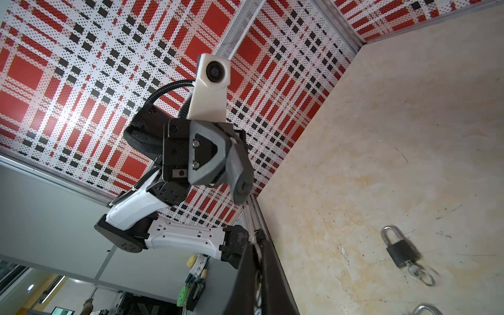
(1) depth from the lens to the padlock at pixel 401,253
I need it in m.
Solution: The depth is 0.275 m.
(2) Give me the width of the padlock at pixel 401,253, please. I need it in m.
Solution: Close to 0.031 m.
